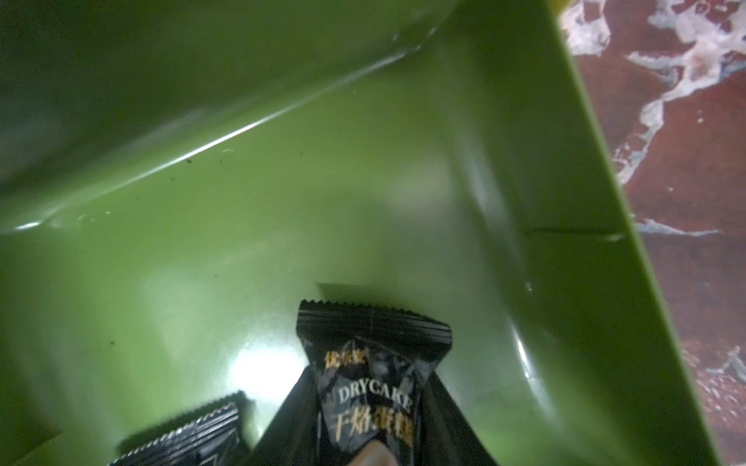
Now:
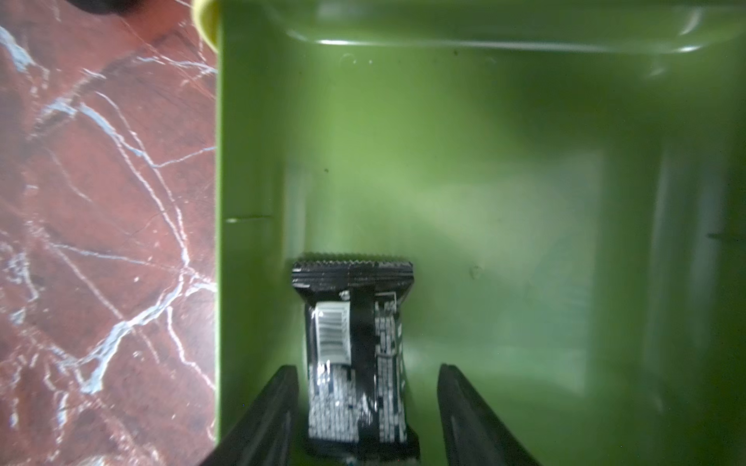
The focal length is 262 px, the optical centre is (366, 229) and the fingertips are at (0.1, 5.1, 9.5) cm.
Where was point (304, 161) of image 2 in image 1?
[82, 346]
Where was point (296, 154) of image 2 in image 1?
[70, 343]
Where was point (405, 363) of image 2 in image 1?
out of view
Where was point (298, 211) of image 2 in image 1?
[98, 403]
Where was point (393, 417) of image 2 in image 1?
out of view
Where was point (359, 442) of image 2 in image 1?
out of view
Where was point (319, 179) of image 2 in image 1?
[107, 357]
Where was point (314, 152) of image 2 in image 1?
[89, 331]
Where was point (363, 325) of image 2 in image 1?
out of view
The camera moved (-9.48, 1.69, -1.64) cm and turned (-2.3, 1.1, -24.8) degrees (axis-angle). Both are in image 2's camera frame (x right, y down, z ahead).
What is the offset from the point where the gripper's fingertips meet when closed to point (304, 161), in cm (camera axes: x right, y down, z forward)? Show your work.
Match in image 1: (82, 346)
Lens distortion: small
Without the rotation = (82, 346) rotated by (2.3, -1.1, 24.8) degrees = (52, 205)
Shift in x = 52 − 304 = -252 px
Pixels from centre = 52 − 366 = -314 px
Depth = (focal length × move right − pixels from centre × move ahead) ÷ shift = (262 × (-9.48) − (-314) × (-1.64)) ÷ (-252) = (-2483.76 − 514.96) ÷ (-252) = -2998.72 ÷ (-252) = 11.9 cm
Right of the camera ≈ -2.8 cm
Down from the camera ≈ -2.9 cm
Offset = (right, down, depth) − fingertips = (-2.8, -2.9, 11.9) − (0.1, 5.1, 9.5) = (-2.9, -8.0, 2.4) cm
Is that point where the fingertips would close? no
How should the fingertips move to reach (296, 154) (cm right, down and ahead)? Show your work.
Match in image 1: (70, 343)
Lens distortion: small
Without the rotation = (70, 343) rotated by (2.3, -1.1, 24.8) degrees = (42, 197)
Shift in x = 42 − 296 = -254 px
Pixels from centre = 42 − 366 = -324 px
Depth = (focal length × move right − pixels from centre × move ahead) ÷ shift = (262 × (-9.48) − (-324) × (-1.64)) ÷ (-254) = (-2483.76 − 531.36) ÷ (-254) = -3015.12 ÷ (-254) = 11.9 cm
Right of the camera ≈ -3.2 cm
Down from the camera ≈ -3.2 cm
Offset = (right, down, depth) − fingertips = (-3.2, -3.2, 11.9) − (0.1, 5.1, 9.5) = (-3.3, -8.3, 2.4) cm
Is that point where the fingertips would close? no
